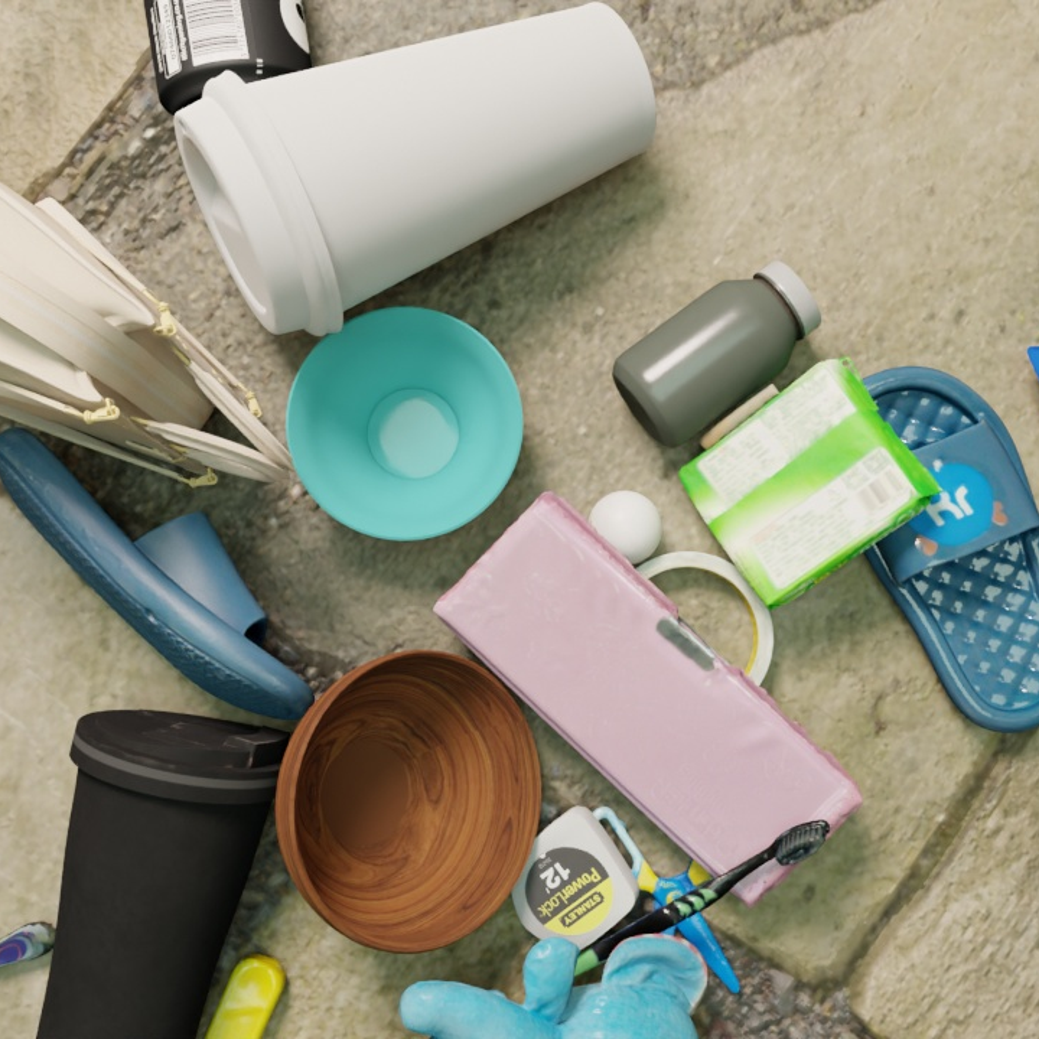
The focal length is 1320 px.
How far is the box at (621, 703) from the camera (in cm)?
69.4
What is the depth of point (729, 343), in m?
0.684
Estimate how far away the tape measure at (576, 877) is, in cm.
70.7
